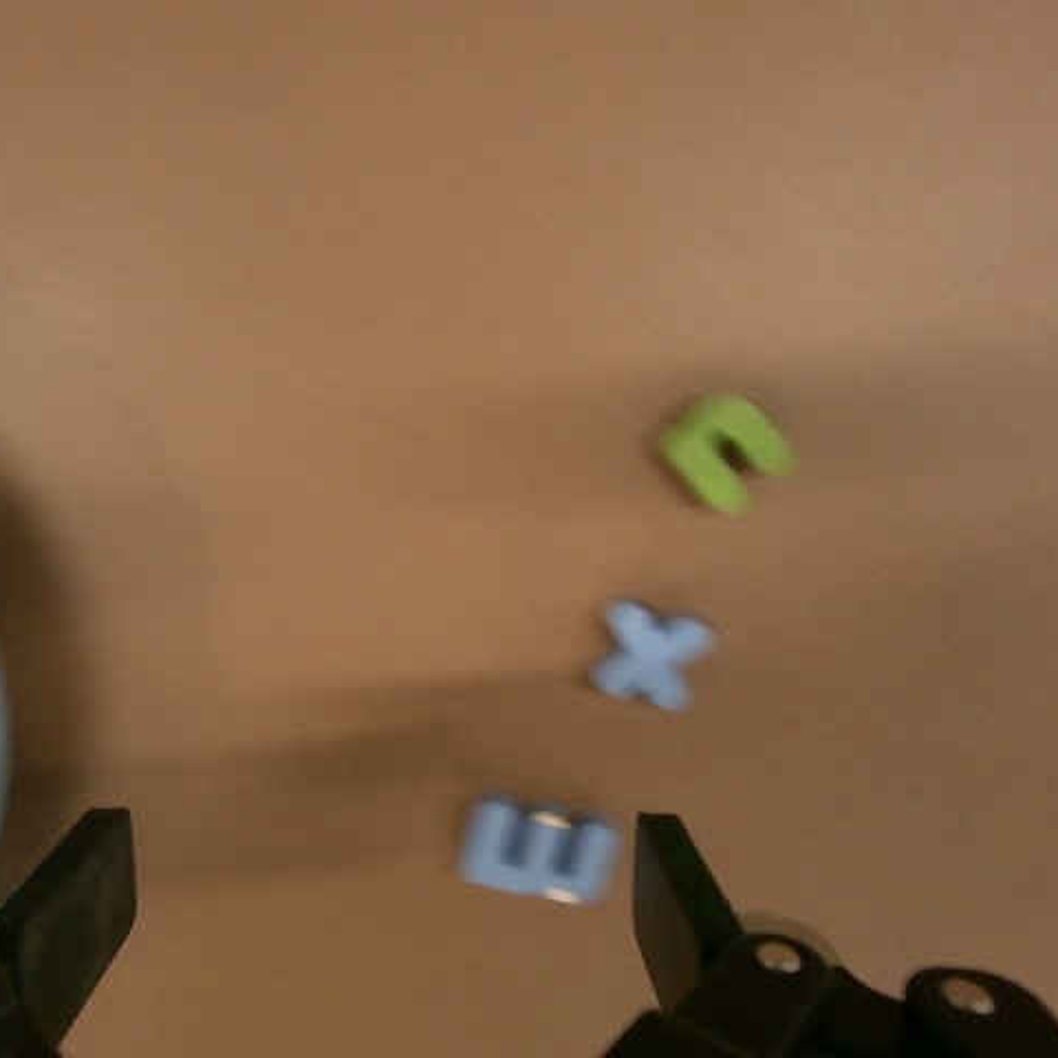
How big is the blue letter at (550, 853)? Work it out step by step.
Physical size ≈ 4.3 cm
Endpoints: (463, 835), (614, 867)
Size in pixels = sqrt((614 - 463)^2 + (867 - 835)^2) = 154 px
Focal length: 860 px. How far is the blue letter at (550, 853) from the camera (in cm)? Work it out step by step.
Distance = focal length * physical size / size in pixels = 860 * 4.3 / 154 = 24.0 cm
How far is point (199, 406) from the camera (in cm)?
21.0
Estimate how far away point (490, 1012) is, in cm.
23.9
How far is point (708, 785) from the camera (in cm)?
23.0
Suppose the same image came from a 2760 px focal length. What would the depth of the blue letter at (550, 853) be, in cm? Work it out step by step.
Distance = focal length * physical size / size in pixels = 2760 * 4.3 / 154 = 77.1 cm
